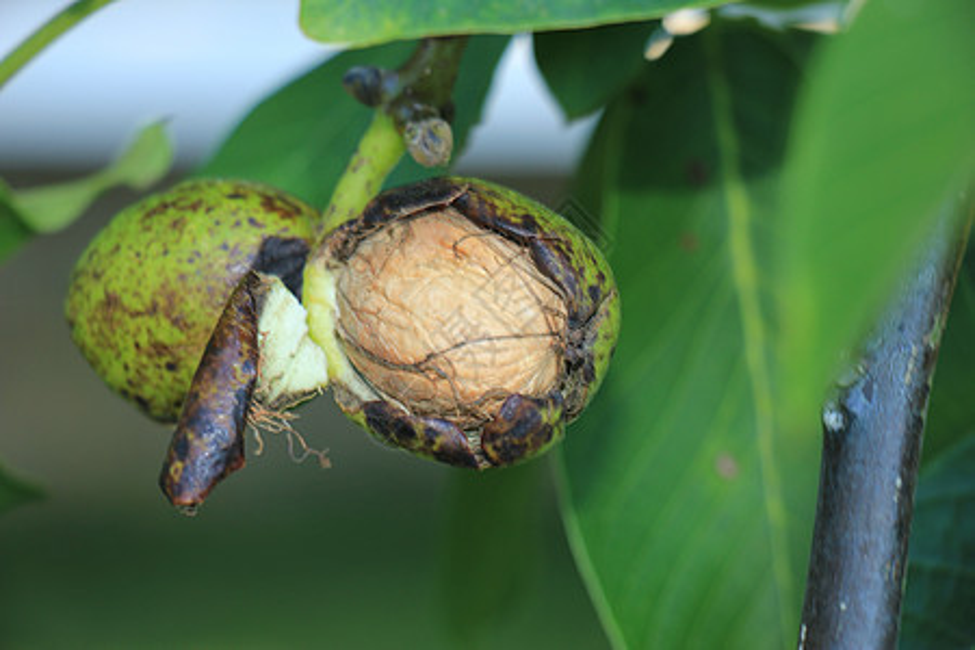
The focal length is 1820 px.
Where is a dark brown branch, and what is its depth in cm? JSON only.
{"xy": [417, 96], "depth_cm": 29.5}
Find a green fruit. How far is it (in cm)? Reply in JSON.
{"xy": [462, 321], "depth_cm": 27.3}
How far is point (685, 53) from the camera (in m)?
0.377
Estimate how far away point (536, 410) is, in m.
0.265
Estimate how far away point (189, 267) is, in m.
0.290
